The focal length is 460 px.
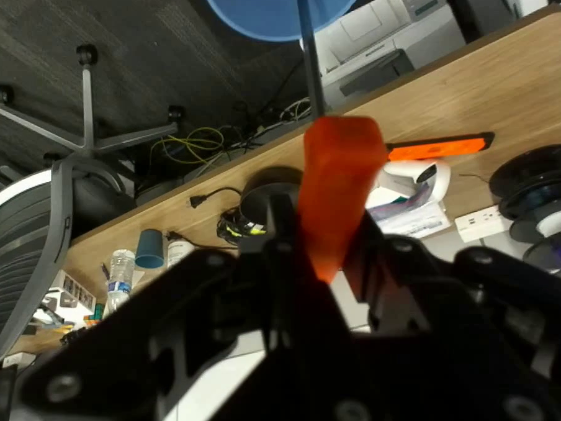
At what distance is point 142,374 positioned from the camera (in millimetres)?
82

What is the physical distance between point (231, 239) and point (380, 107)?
0.50m

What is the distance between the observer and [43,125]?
64.17 inches

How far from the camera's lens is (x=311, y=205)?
13.6 cm

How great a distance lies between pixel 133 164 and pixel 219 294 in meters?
1.91

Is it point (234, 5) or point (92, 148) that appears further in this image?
point (92, 148)

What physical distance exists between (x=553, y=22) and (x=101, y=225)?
1139mm

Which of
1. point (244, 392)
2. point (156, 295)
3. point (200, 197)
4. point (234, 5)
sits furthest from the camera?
point (200, 197)

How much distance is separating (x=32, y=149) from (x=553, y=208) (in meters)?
1.81

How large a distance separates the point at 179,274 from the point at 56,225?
48.01 inches

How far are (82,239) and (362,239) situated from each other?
120.6 cm

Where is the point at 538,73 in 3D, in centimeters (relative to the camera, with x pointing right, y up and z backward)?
(44.4, 23.7, -83.1)

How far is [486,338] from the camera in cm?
8.7

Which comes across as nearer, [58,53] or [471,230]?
[471,230]

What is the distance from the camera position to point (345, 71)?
4.342ft

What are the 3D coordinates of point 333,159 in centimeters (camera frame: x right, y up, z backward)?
(1.4, 1.4, -12.3)

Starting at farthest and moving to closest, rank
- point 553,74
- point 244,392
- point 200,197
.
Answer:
point 200,197 > point 553,74 > point 244,392

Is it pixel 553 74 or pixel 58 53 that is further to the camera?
pixel 58 53

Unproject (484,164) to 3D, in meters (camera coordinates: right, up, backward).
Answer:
(0.444, 0.101, -1.038)

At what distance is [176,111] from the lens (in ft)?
5.62

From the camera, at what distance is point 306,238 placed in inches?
5.71

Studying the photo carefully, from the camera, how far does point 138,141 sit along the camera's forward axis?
1708 millimetres

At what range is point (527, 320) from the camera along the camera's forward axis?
11.5 centimetres
